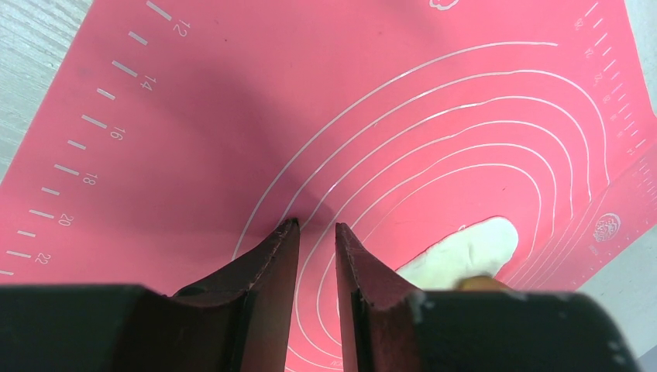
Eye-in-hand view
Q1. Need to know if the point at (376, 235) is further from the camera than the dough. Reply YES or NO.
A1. NO

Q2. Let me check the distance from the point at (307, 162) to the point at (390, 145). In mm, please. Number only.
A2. 37

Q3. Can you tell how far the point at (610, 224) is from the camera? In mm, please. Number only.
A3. 262

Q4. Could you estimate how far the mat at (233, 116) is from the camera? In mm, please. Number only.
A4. 115

